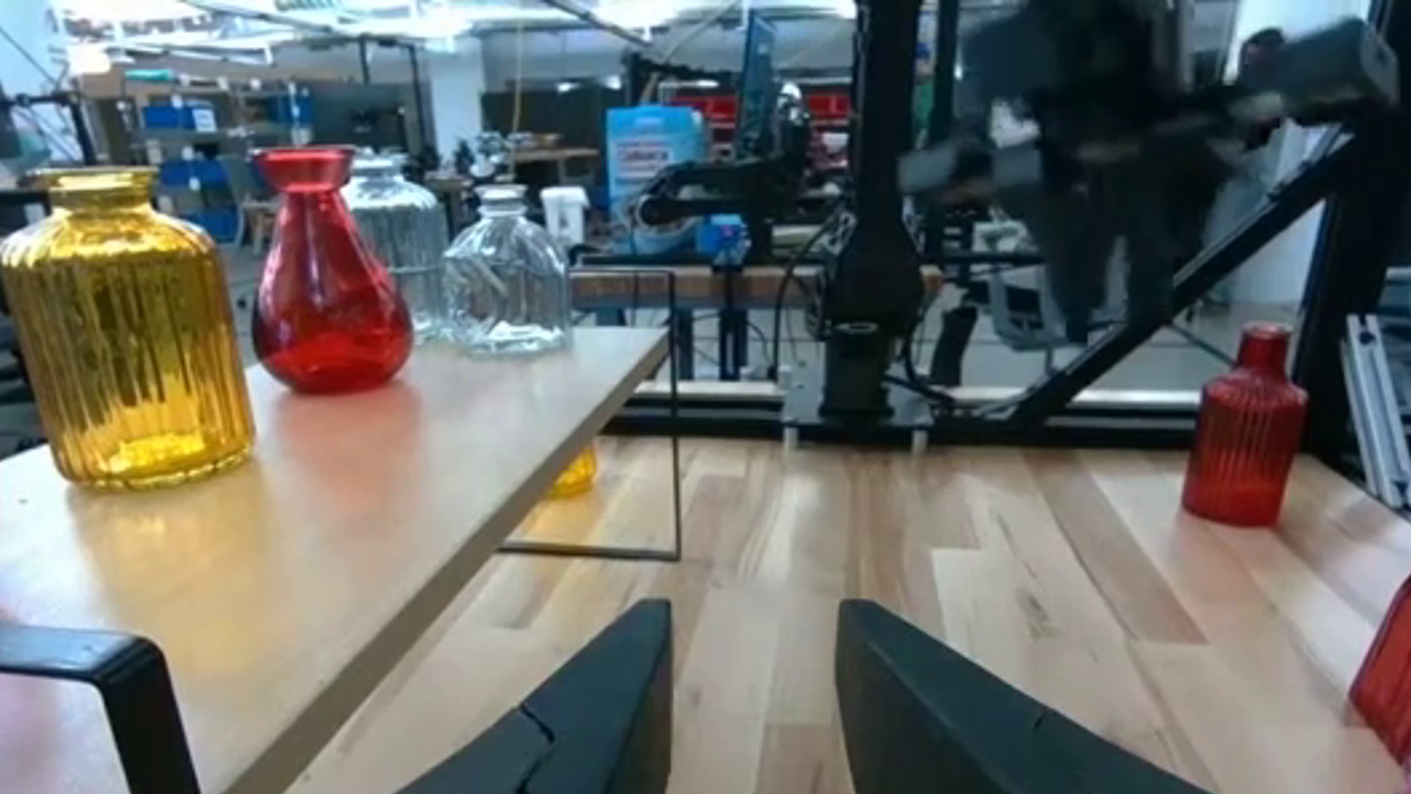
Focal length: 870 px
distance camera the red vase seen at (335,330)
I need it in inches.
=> 14.4in, roughly.
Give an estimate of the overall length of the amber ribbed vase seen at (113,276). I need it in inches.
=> I'd guess 3.7in.
